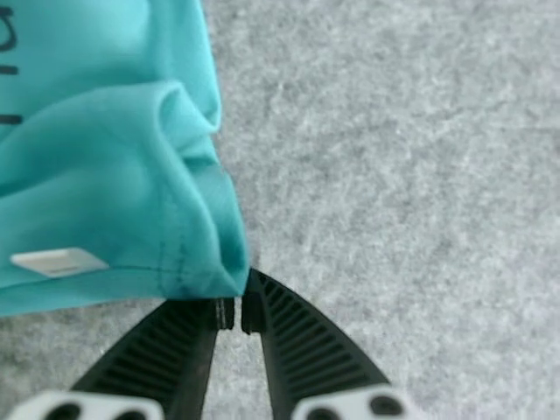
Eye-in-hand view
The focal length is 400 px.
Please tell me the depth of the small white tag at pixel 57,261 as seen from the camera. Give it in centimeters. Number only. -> 13
